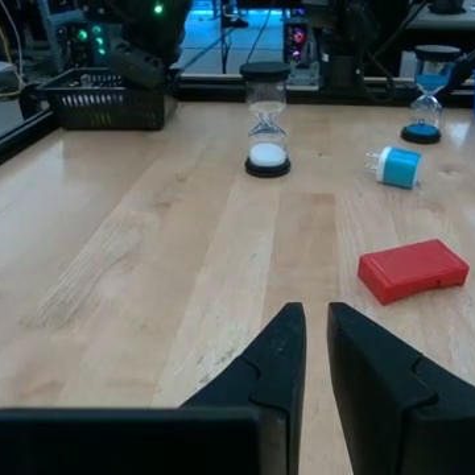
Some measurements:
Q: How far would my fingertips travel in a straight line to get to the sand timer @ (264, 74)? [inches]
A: 12.2 in
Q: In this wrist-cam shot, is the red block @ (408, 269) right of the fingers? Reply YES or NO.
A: YES
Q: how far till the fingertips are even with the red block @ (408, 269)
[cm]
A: 14.8 cm
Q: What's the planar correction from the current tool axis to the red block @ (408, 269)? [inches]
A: right: 2.9 in / down: 2.0 in
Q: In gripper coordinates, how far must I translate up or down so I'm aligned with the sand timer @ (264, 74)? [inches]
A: up: 2.6 in
